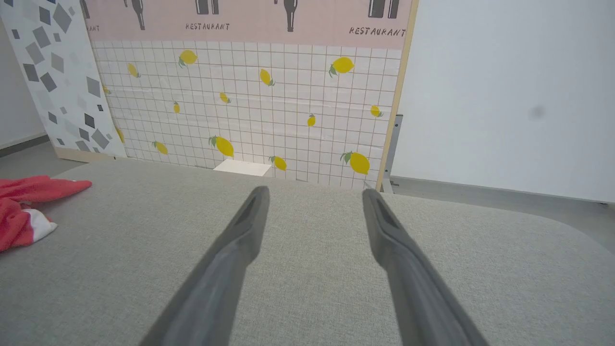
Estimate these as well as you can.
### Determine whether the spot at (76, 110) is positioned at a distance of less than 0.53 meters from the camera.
No

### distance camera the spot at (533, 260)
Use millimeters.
297 millimeters

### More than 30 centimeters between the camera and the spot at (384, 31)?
Yes

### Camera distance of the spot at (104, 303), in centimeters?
22.7 centimeters

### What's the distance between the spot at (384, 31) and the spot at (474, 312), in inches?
30.1 inches

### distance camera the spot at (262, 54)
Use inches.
32.7 inches

